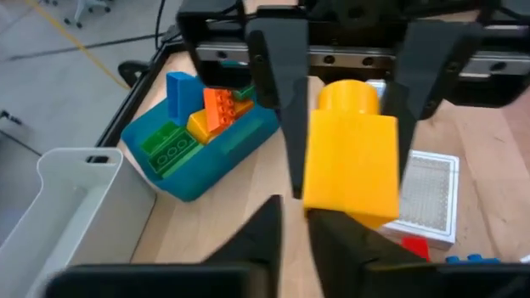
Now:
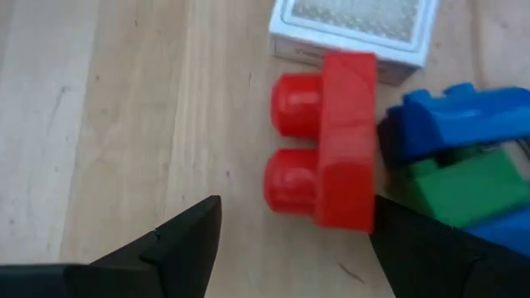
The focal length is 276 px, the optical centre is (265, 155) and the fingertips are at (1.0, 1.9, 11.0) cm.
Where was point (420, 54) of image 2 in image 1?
[452, 236]
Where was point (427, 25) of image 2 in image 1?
[453, 222]
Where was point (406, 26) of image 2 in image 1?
[441, 223]
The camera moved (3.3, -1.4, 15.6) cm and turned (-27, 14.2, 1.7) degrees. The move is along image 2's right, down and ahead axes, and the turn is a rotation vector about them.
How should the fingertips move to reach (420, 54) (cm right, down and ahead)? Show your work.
Same point in image 1: (452, 236)
Lens distortion: small
Without the rotation = (452, 236) rotated by (27, -14.2, -1.7) degrees = (362, 97)
Shift in x = 362 - 420 = -58 px
Pixels from centre = 362 - 265 = 97 px
Depth = (focal length × move right - pixels from centre × move ahead) / shift = (276 × 3.3 - 97 × 15.6) / (-58) = (910.8 - 1513.2) / (-58) = -602.4 / (-58) = 10.4 cm
Right of the camera = (x - centre x) × depth / focal length = (420 - 265) × 10.4 / 276 = 5.8 cm
Down from the camera = (y - centre y) × depth / focal length = (54 - 155) × 10.4 / 276 = -3.8 cm
From the fingertips = (right, down, depth) - fingertips = (5.8, -3.8, 10.4) - (1.0, 1.9, 11.0) = (4.8, -5.7, -0.6) cm
If I closed now, would that point be between the fingertips? no
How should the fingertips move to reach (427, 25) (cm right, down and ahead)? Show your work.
Same point in image 1: (453, 222)
Lens distortion: small
Without the rotation = (453, 222) rotated by (27, -14.2, -1.7) degrees = (365, 85)
Shift in x = 365 - 427 = -62 px
Pixels from centre = 365 - 265 = 100 px
Depth = (focal length × move right - pixels from centre × move ahead) / shift = (276 × 3.3 - 100 × 15.6) / (-62) = (910.8 - 1560) / (-62) = -649.2 / (-62) = 10.5 cm
Right of the camera = (x - centre x) × depth / focal length = (427 - 265) × 10.5 / 276 = 6.2 cm
Down from the camera = (y - centre y) × depth / focal length = (25 - 155) × 10.5 / 276 = -4.9 cm
From the fingertips = (right, down, depth) - fingertips = (6.2, -4.9, 10.5) - (1.0, 1.9, 11.0) = (5.2, -6.8, -0.5) cm
If I closed now, would that point be between the fingertips? no
